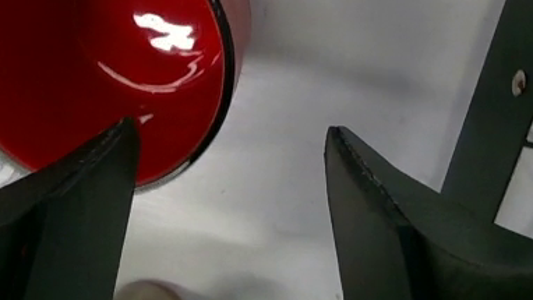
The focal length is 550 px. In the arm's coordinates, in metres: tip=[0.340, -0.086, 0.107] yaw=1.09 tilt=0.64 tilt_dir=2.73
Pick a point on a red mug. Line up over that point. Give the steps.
Red mug: pixel (91, 17)
Where the gripper would land: (252, 58)
Error right in the image ~ -0.071 m
Error up in the image ~ 0.018 m
Image right, in the arm's axes = (cos(yaw), sin(yaw)) = (cos(1.09), sin(1.09)) = (0.462, 0.887)
Image up, in the arm's axes = (-sin(yaw), cos(yaw)) = (-0.887, 0.462)
Move = error right * image right + error up * image up = -0.071 * (0.462, 0.887) + 0.018 * (-0.887, 0.462) = (-0.049, -0.055) m
New position = tip + move = (0.340, -0.086) + (-0.049, -0.055) = (0.291, -0.141) m
Distance to move = sqrt((-0.049)**2 + (-0.055)**2) = 0.074 m
Lined up before moving (within 0.02 m)? 0.074 >= 0.02, so no
